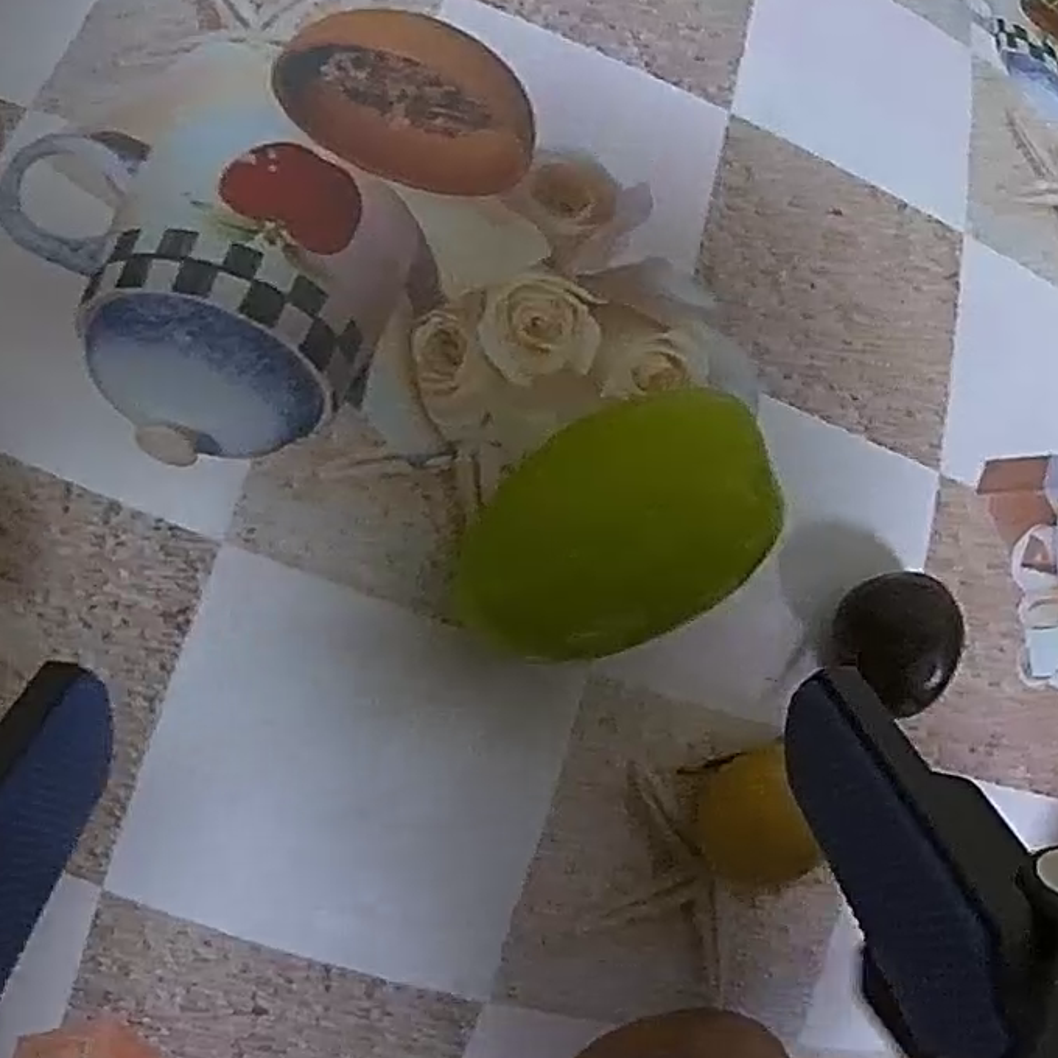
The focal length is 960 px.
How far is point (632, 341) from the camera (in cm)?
17.6
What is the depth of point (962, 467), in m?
0.185
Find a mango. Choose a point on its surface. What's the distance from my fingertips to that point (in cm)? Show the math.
Where the fingertips would meet: pixel (441, 654), depth ≈ 13.1 cm
Mango: pixel (624, 526), depth ≈ 13.4 cm
Forward = object depth − fingertip depth = 13.4 − 13.1 = 0.3 cm
Right of the fingertips ≈ 2.6 cm
Down from the fingertips ≈ -1.8 cm
Distance = √(forward² + right² + down²) = √(0.3² + 2.6² + (-1.8)²) = 3.2 cm
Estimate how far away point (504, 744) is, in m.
0.152
